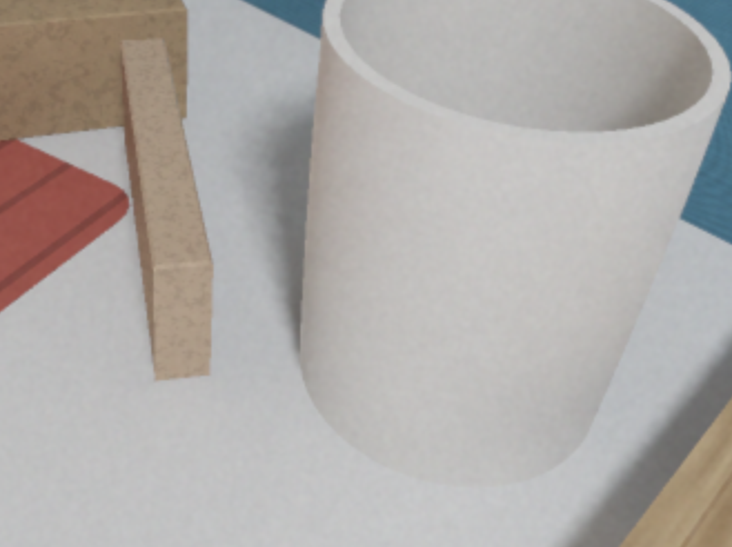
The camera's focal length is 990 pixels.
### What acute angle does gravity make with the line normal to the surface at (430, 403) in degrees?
88°

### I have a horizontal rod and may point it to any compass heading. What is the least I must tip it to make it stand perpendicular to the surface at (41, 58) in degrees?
0°

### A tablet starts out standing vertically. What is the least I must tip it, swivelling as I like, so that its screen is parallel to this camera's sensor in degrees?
41°

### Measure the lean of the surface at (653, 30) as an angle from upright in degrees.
0°

